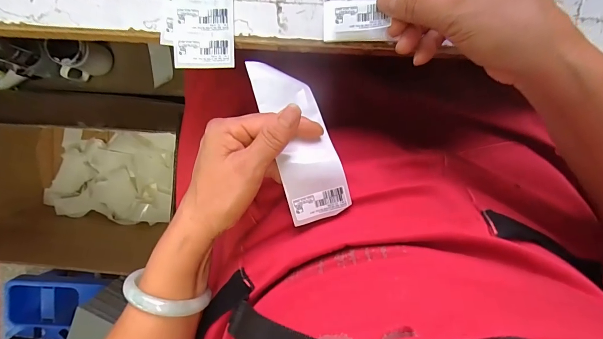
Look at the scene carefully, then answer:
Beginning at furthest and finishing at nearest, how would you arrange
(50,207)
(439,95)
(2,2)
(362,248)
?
(50,207) > (439,95) > (2,2) > (362,248)

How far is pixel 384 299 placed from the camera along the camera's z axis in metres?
0.204

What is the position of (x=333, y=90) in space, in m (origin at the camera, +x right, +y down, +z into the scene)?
(0.040, -0.100, 0.421)

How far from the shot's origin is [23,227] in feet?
2.819

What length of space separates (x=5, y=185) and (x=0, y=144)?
11.1 cm

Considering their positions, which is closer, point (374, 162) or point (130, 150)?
point (374, 162)

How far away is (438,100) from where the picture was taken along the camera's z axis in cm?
38.1

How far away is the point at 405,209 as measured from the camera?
10.54 inches

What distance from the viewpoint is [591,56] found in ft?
0.636

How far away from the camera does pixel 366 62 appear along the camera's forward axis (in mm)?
417

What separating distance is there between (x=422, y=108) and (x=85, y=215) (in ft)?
3.441

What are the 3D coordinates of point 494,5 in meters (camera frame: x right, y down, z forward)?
(0.118, -0.101, 0.203)

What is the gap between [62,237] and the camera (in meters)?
0.950

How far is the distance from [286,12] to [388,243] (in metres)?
0.207

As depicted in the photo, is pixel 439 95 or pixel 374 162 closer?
pixel 374 162

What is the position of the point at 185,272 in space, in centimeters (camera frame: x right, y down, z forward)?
(-9.0, 8.0, 25.7)

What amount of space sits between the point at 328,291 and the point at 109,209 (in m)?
0.971

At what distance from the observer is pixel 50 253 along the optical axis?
0.912m

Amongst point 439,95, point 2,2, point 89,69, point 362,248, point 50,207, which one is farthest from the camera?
point 50,207

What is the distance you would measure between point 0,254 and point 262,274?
871 millimetres

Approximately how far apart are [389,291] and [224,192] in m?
0.131

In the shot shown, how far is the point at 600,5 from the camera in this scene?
0.938 ft

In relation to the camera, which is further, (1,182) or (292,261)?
(1,182)
